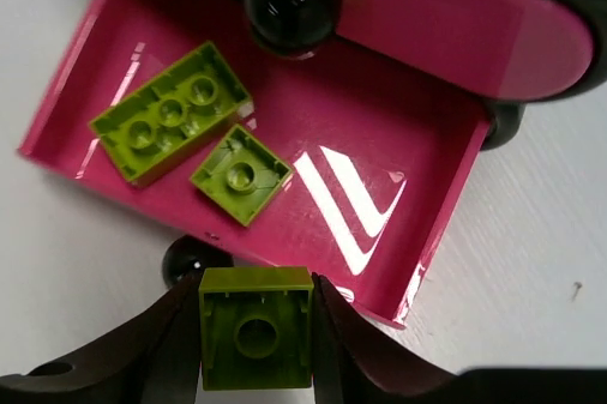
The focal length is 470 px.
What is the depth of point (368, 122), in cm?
22.5
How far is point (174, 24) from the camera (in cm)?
22.3
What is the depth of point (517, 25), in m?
0.131
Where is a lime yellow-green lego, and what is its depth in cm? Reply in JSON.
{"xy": [156, 127], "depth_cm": 20.5}
